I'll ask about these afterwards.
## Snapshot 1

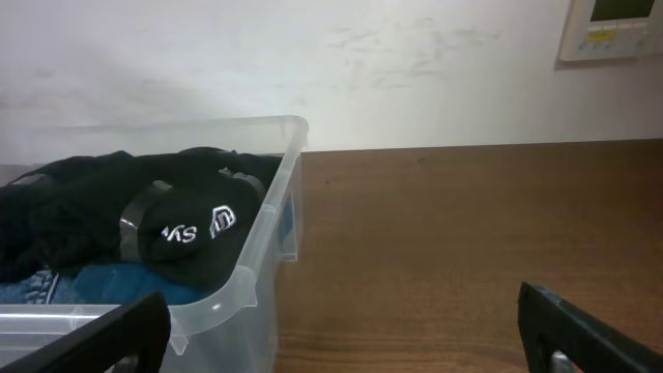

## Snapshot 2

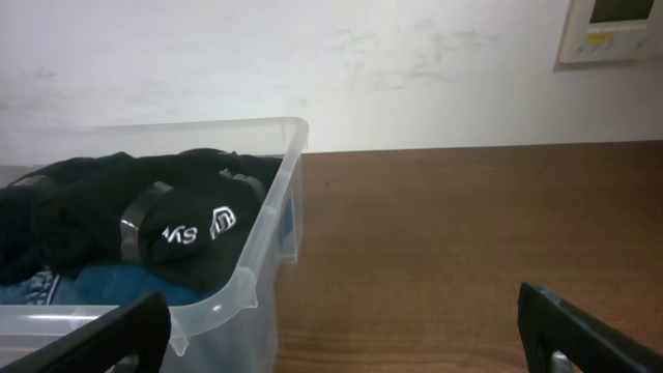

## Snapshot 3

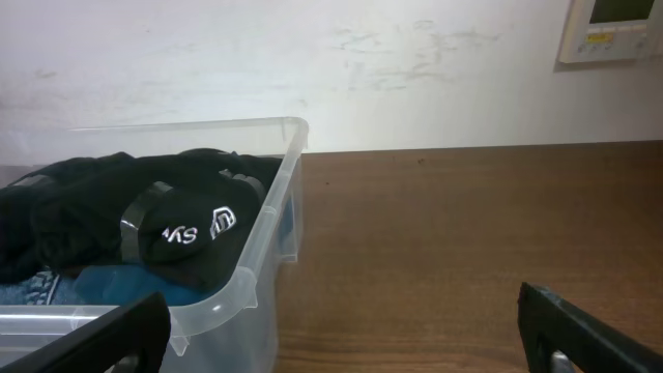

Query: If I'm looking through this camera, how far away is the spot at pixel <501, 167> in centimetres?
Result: 51.9 cm
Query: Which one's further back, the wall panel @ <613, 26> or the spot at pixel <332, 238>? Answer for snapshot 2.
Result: the wall panel @ <613, 26>
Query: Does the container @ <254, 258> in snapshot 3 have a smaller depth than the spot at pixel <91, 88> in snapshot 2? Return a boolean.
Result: true
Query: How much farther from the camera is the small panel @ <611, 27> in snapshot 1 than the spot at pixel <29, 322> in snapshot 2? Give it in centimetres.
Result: 33.0 cm
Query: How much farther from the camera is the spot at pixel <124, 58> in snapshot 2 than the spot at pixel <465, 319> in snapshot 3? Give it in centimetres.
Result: 28.1 cm
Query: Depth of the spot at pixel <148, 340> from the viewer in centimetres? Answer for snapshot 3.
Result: 8.0 cm
